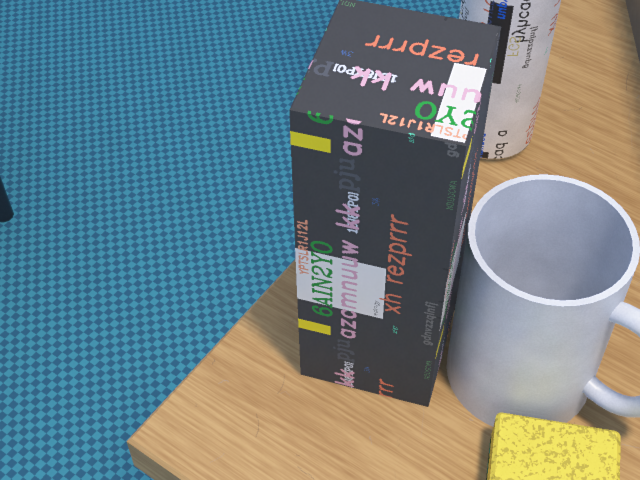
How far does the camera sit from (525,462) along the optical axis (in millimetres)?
474

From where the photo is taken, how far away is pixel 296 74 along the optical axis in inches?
68.02

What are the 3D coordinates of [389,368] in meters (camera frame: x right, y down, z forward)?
(0.034, 0.063, 0.505)

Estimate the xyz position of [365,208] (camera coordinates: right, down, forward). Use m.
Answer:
(0.018, -0.013, 0.419)

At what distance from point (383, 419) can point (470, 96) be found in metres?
0.194

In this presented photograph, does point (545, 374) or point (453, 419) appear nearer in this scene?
point (545, 374)

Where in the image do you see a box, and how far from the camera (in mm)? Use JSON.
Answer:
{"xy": [386, 191], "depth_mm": 407}

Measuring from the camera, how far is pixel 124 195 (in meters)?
1.560

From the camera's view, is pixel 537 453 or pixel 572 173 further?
pixel 572 173

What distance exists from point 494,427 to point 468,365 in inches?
1.24

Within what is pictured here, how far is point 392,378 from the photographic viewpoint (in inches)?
20.11

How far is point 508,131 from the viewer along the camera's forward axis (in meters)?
0.607

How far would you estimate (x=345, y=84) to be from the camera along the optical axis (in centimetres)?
39.6

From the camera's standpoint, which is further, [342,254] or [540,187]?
[540,187]

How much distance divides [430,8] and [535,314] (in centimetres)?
147.0

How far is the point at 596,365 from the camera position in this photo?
1.597 feet

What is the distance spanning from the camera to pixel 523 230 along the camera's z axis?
19.72 inches

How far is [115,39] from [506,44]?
1335 millimetres
